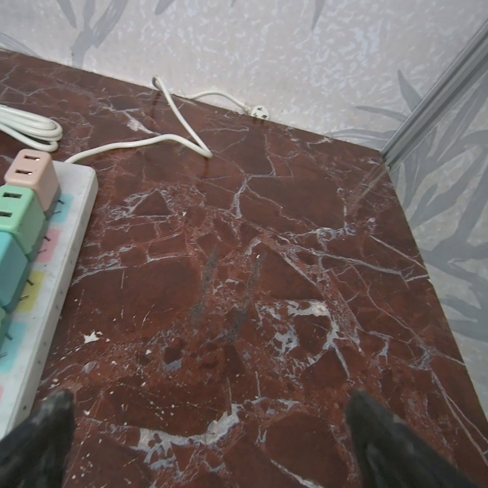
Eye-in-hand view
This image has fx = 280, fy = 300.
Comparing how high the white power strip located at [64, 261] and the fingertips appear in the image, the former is higher.
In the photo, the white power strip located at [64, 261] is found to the left of the gripper.
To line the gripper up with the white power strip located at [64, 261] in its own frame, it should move 125 mm to the left and 35 mm down.
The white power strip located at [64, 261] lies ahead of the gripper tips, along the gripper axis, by 153 mm.
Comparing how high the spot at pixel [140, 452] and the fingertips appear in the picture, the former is lower.
